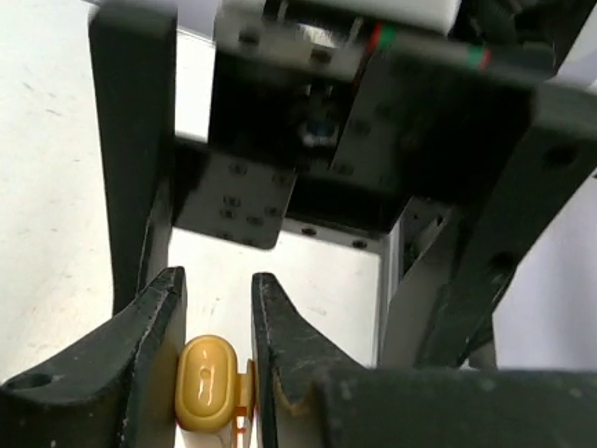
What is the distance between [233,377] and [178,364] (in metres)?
0.013

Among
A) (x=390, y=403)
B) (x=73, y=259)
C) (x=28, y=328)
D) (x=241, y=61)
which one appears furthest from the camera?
(x=73, y=259)

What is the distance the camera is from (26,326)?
410 millimetres

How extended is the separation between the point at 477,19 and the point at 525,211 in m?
0.119

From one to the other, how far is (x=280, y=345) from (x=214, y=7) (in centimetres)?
67.7

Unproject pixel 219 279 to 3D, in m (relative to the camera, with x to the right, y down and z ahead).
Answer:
(-0.074, 0.051, 0.499)

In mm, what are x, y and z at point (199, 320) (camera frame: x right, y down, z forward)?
(-88, 85, 469)

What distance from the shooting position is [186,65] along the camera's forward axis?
2.098ft

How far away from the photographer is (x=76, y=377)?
75 millimetres

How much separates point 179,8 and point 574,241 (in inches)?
23.05

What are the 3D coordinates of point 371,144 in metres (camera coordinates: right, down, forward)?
(0.021, -0.024, 0.163)

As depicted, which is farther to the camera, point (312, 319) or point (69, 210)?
point (312, 319)

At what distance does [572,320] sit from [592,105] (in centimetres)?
56.7

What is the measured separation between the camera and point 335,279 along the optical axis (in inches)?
21.61

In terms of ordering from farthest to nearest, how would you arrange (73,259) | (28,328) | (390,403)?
(73,259) → (28,328) → (390,403)

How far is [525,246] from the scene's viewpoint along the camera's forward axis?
0.154m

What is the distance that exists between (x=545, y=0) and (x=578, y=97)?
4.78 inches

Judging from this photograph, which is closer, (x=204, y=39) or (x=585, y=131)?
(x=585, y=131)

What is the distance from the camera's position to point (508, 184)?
0.143 metres

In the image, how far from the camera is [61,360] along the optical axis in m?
0.083

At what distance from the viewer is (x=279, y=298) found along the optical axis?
12.1 cm

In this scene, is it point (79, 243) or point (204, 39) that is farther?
point (204, 39)

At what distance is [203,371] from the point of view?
4.72 inches
